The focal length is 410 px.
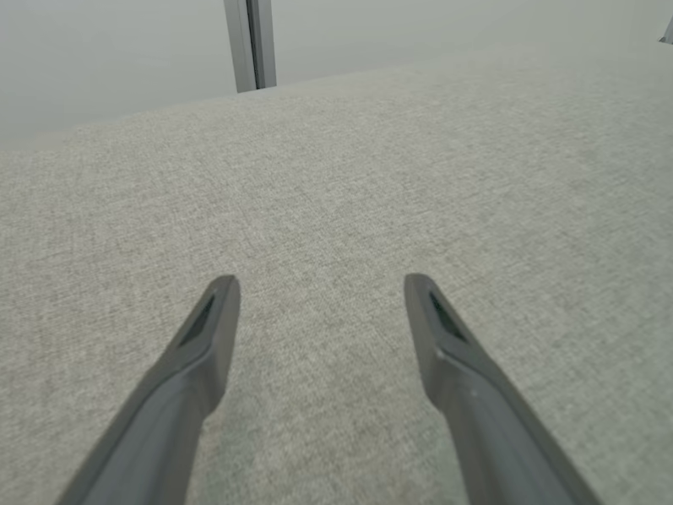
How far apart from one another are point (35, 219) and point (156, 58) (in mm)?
419

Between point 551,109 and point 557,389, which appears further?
point 551,109

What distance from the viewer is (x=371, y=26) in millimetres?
625

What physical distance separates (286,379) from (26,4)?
1.750 ft

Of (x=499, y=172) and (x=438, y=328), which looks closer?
(x=438, y=328)

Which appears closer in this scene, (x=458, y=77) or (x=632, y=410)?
(x=632, y=410)

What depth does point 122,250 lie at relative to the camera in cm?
15.9

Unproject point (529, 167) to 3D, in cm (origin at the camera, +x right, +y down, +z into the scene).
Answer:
(9.3, -4.1, 20.1)

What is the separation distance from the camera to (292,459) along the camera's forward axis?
0.100 metres

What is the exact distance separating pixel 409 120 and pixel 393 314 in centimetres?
15.0

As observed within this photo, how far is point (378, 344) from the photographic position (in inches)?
4.85

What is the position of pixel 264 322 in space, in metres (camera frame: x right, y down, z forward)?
(-0.023, 0.022, 0.130)

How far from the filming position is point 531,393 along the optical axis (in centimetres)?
11.4

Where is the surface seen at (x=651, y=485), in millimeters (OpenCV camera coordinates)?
(77, 57, 98)

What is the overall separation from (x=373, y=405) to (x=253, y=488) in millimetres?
36

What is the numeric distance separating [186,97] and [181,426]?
572 mm

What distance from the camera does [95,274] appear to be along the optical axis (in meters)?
0.149

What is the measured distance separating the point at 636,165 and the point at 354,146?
144mm

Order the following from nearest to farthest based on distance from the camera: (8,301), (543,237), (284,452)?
(284,452) → (8,301) → (543,237)

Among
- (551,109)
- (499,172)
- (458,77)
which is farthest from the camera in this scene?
(458,77)

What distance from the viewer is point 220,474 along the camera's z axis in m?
0.097

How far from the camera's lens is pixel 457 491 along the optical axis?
95mm

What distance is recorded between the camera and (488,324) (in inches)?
5.11
